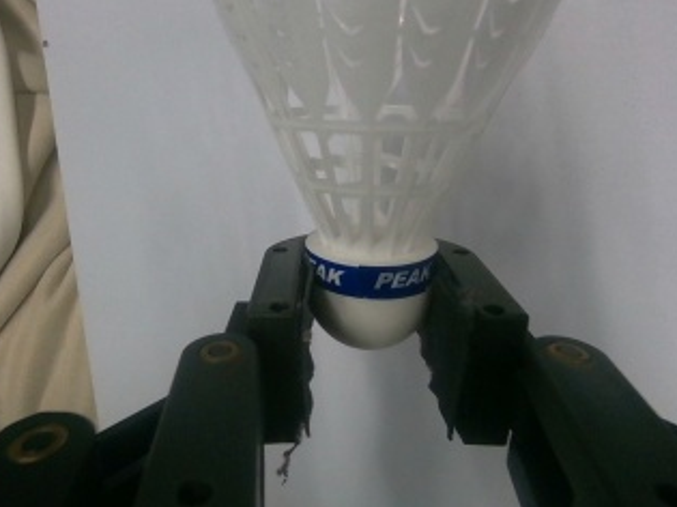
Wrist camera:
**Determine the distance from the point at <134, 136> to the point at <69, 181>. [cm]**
3.1 centimetres

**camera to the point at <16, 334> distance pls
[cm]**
22.5 centimetres

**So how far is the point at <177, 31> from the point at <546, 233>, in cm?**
15.9 centimetres

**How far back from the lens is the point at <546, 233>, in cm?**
17.9 centimetres

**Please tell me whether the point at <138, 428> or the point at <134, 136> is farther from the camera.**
the point at <134, 136>

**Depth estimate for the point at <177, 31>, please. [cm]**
17.4 centimetres

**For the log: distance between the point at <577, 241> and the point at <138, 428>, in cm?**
16.8 centimetres

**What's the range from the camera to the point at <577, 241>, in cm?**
17.9 centimetres

